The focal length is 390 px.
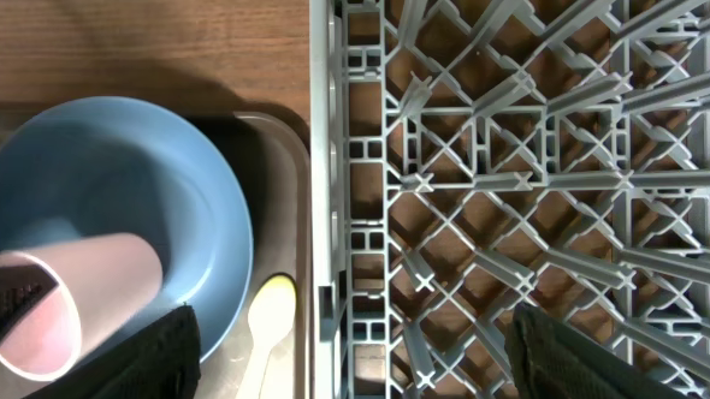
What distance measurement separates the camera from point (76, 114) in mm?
256

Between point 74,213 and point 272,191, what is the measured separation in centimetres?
15.7

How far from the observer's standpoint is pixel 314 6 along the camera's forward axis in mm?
201

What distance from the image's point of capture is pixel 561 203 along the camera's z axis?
0.293 m

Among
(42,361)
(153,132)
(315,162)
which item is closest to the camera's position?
(315,162)

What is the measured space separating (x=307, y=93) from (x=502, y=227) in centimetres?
18.0

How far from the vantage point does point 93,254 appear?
246mm

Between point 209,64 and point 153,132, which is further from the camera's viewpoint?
point 209,64

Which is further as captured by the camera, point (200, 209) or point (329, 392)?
point (200, 209)

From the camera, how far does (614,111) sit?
0.909 feet

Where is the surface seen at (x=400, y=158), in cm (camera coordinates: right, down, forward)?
(3.3, -3.1, 29.1)

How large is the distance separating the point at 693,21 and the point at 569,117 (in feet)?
0.336

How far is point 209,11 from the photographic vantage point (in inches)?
11.85

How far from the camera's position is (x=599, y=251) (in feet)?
0.970

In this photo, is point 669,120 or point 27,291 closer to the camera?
point 27,291

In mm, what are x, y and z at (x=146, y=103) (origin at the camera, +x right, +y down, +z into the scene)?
(-137, -63, 251)

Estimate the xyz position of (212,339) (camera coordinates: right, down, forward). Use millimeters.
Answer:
(-96, 95, 261)

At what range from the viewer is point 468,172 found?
28.2 cm

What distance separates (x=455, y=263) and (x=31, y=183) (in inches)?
12.50

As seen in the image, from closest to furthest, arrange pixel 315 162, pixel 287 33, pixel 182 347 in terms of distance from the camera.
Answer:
1. pixel 182 347
2. pixel 315 162
3. pixel 287 33

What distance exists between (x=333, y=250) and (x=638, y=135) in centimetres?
24.0

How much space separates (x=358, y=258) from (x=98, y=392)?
9.47 inches

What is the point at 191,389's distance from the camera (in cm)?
9.4
